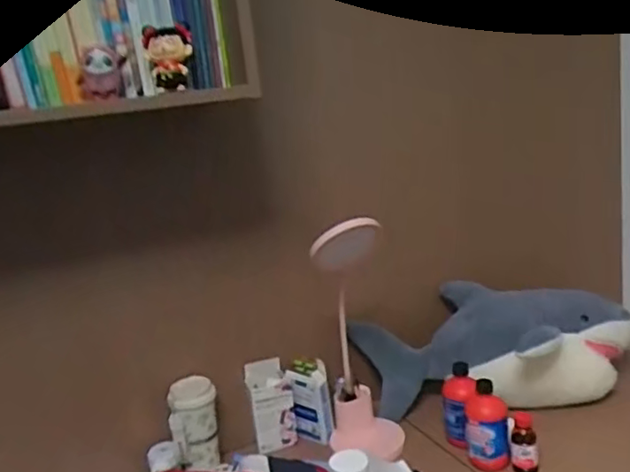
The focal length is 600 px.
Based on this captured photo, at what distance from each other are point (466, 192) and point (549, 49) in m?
0.503

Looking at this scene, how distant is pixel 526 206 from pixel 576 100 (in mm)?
363

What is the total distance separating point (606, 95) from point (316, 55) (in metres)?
0.953

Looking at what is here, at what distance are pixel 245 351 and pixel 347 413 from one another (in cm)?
25.2

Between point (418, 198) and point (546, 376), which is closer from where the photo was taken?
point (546, 376)

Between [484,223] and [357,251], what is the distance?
3.075 feet

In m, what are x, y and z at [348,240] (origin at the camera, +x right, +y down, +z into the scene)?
(0.056, 0.008, 1.020)

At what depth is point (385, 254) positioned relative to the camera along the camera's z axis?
66.21 inches

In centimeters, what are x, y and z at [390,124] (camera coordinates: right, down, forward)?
(21.6, -32.0, 172.4)

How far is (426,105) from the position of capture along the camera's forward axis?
70.56 inches

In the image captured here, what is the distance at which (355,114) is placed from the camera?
1648mm

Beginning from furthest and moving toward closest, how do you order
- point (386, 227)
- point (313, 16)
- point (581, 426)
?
point (386, 227) → point (313, 16) → point (581, 426)

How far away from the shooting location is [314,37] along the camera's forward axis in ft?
5.028

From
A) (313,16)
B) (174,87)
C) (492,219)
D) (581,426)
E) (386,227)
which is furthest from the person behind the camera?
(492,219)

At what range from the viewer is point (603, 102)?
6.175 feet

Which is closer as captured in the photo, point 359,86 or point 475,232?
point 359,86

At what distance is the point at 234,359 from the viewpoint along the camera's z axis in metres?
1.251

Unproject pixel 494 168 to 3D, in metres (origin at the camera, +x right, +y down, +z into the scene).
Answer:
(0.557, -0.210, 1.876)

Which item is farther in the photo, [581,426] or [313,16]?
[313,16]

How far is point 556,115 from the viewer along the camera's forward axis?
188.8 centimetres

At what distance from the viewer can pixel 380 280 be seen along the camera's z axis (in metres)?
1.685

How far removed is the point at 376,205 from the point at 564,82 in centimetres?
73.7

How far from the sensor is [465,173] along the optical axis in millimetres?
1850
